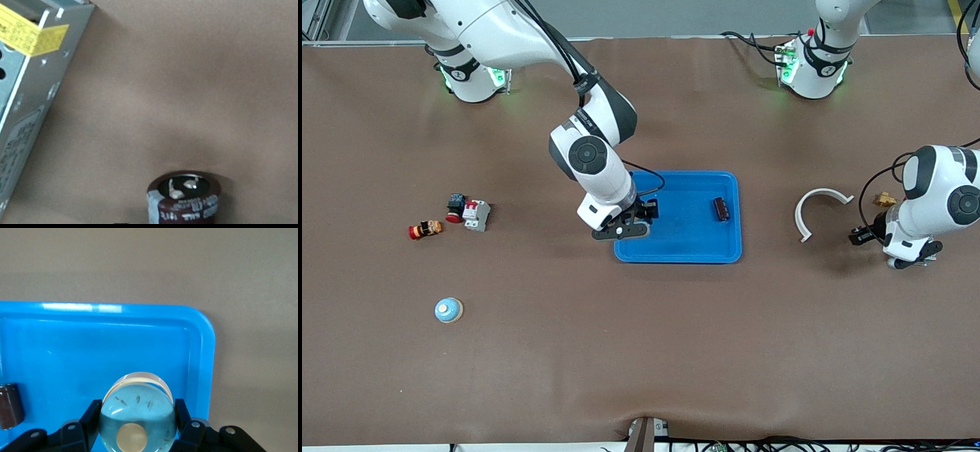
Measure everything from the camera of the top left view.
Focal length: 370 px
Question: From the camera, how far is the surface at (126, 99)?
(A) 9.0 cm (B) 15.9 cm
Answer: B

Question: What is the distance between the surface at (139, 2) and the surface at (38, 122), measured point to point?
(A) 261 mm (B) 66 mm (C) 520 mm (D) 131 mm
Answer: B

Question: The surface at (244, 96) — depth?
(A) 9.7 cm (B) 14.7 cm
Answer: B

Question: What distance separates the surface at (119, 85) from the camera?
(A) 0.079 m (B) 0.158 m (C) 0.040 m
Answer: B

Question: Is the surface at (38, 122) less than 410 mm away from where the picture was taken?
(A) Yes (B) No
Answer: A

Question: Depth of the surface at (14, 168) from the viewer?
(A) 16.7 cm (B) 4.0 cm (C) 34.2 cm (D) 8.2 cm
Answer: A

